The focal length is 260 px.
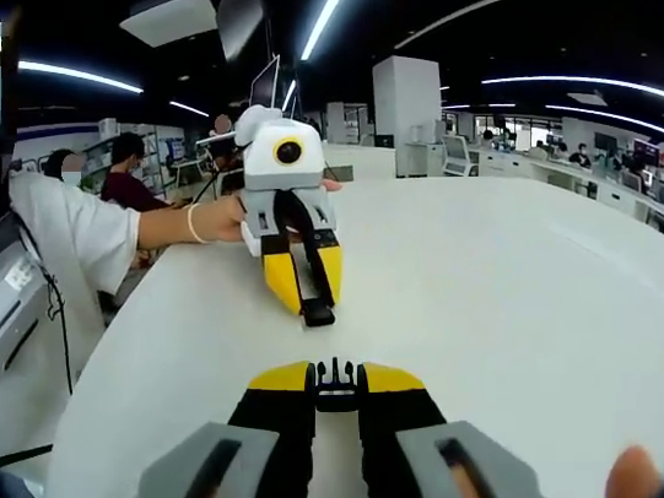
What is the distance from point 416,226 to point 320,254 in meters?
0.19

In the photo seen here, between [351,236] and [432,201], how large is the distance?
22.7 cm

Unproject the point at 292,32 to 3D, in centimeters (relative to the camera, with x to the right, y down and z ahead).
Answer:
(-63.3, -337.9, 294.8)

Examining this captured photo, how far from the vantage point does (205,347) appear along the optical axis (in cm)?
16.0

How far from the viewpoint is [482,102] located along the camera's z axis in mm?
4301

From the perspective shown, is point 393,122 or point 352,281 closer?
point 352,281

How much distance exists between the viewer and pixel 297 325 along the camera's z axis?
0.18 metres

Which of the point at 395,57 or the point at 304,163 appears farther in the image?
the point at 395,57

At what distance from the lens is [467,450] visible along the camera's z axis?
0.138ft

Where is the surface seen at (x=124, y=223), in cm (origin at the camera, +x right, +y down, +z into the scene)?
(-32.7, -4.1, 31.0)

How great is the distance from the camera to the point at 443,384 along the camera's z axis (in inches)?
4.74

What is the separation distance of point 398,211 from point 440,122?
13.003 ft

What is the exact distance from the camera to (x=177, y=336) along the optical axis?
0.17 meters

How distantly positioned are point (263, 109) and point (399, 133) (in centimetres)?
475.3

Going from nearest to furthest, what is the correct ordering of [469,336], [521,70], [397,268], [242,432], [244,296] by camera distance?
[242,432]
[469,336]
[244,296]
[397,268]
[521,70]

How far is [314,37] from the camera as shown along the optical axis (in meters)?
2.97

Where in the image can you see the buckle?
(335, 369)

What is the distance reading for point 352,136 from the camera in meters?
5.47
